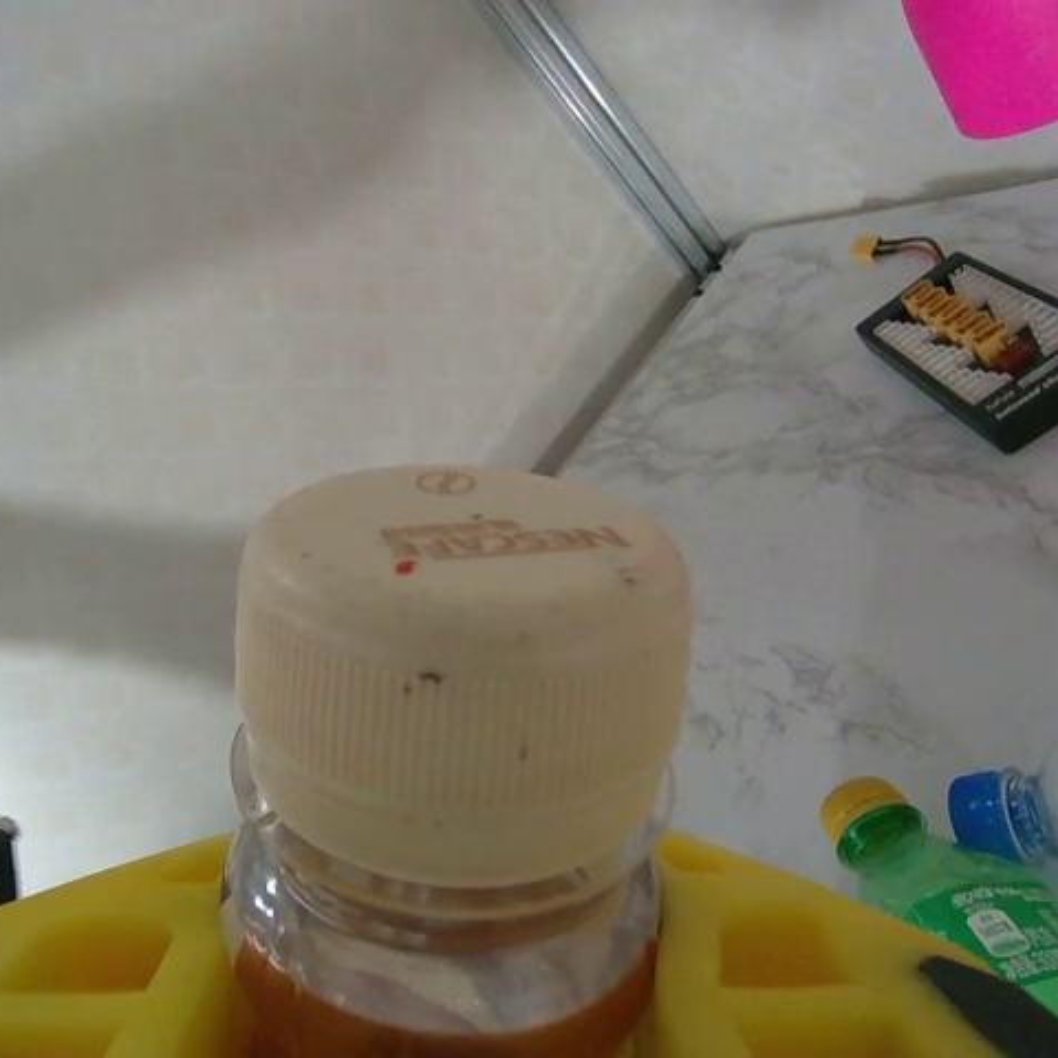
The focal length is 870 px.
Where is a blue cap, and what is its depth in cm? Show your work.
Position in the image: (981, 821)
Edge pixels: (952, 828), (1007, 814)
Span in pixels = √((1007 - 952)² + (828 - 814)²) = 57 px
Actual span ≈ 1.7 cm
Depth = focal length × actual span / span in pixels = 870 × 1.7 / 57 = 25.9 cm
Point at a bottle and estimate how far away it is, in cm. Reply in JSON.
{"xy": [461, 640], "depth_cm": 5.8}
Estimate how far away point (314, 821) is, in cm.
6.4
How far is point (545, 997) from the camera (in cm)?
6.3
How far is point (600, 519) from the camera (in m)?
0.07
